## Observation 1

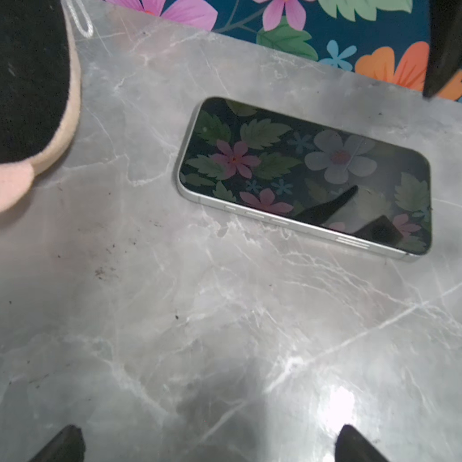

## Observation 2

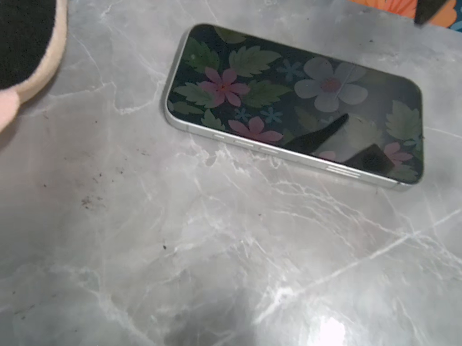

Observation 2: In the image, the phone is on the right.
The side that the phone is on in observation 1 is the right.
